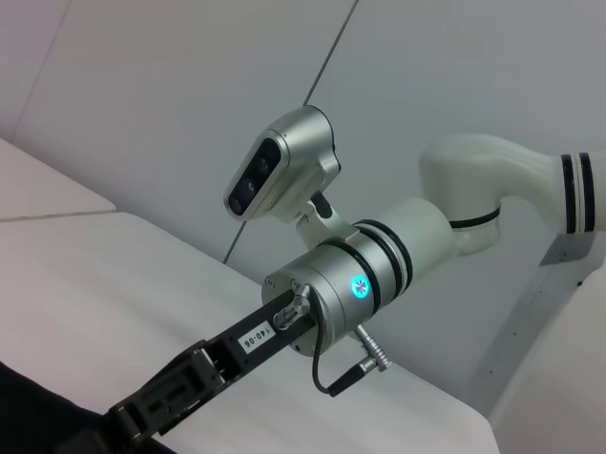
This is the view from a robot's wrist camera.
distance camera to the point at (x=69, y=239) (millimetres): 636
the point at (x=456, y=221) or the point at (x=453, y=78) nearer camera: point at (x=456, y=221)
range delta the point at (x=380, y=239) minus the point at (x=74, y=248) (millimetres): -203
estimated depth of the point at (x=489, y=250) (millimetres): 814
